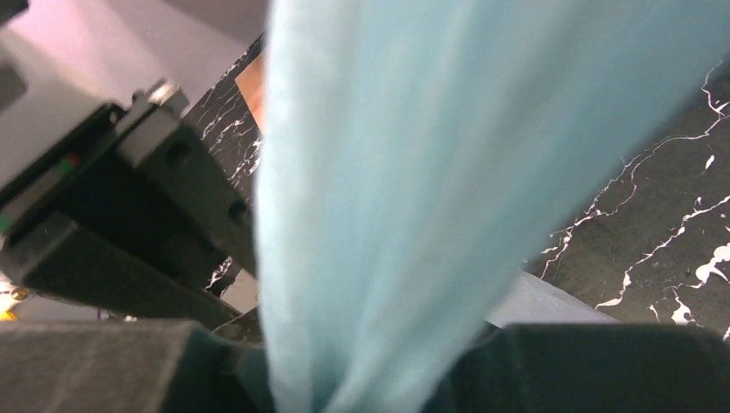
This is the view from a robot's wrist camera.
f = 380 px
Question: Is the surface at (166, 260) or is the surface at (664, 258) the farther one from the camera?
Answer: The surface at (664, 258).

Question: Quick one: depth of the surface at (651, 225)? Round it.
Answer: Around 10 inches.

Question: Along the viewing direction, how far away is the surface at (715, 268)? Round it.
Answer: Around 9 inches.

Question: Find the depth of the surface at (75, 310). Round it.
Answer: Around 24 inches.

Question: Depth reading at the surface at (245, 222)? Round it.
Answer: Around 6 inches.

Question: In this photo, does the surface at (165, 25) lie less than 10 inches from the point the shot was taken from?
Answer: No.

